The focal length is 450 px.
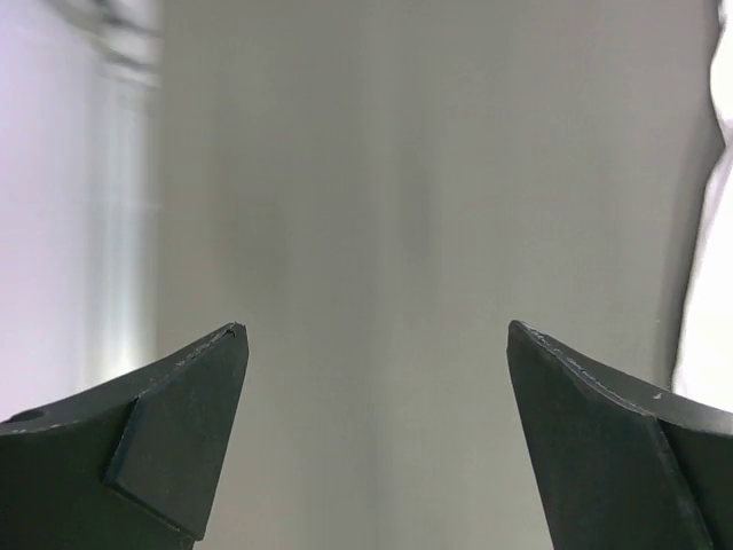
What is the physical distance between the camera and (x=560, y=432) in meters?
0.104

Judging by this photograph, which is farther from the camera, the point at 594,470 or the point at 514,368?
the point at 514,368

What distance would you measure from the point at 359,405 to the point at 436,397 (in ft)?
0.187

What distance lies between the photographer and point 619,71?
33.5cm

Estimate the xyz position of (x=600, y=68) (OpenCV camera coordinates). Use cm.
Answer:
(17.2, -15.7, 33.4)

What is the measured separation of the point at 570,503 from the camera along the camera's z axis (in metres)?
0.099

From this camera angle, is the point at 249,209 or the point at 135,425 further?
the point at 249,209

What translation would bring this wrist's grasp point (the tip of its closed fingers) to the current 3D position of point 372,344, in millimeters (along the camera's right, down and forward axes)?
(-1, 31, 176)

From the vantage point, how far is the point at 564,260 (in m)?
0.330

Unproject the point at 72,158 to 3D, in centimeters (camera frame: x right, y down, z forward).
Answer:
(-24.4, -9.5, 36.0)

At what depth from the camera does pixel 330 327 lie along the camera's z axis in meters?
0.325

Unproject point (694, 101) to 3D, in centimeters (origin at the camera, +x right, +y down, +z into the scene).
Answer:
(24.4, -13.2, 33.5)

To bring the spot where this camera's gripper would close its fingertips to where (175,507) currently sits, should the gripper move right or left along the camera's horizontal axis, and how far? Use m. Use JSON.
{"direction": "left", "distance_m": 0.044}

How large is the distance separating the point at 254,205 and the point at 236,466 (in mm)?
190

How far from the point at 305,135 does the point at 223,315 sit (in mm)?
144

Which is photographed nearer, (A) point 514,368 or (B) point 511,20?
(A) point 514,368

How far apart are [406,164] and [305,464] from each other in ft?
0.756

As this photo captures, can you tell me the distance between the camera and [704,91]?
335 mm

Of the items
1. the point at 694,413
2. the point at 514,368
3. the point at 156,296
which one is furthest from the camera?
the point at 156,296

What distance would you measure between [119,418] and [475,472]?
0.984 feet

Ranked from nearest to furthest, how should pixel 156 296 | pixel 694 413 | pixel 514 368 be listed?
1. pixel 694 413
2. pixel 514 368
3. pixel 156 296

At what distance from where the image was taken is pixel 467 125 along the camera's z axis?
331mm

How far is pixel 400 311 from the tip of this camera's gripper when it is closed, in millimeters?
178

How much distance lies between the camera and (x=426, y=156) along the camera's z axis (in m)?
0.329

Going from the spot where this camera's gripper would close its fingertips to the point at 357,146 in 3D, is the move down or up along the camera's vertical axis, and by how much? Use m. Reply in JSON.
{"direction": "up", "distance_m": 0.114}

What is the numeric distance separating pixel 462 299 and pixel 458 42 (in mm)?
192

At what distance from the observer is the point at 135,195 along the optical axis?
1.062 feet
